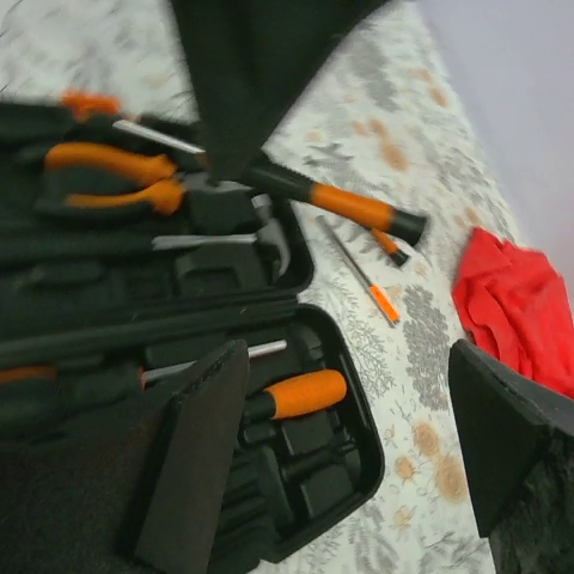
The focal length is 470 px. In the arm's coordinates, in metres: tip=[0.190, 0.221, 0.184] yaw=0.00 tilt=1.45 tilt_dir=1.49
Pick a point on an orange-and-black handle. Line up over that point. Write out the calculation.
Orange-and-black handle: pixel (300, 395)
Spot straight below the gripper: (195, 442)
Error right in the image ≈ 0.067 m
Error up in the image ≈ 0.043 m
Image right, in the arm's axes = (cos(yaw), sin(yaw)) = (cos(0.00), sin(0.00)) = (1.000, 0.000)
Image up, in the arm's axes = (-sin(yaw), cos(yaw)) = (0.000, 1.000)
Move = error right × image right + error up × image up = 0.067 × (1.000, 0.000) + 0.043 × (0.000, 1.000) = (0.067, 0.043) m
Target = tip + move = (0.190, 0.221) + (0.067, 0.043) = (0.257, 0.264) m
Length of the move = √(0.067² + 0.043²) = 0.080 m
Already lined up (within 0.02 m)? 0.080 ≥ 0.02, so no
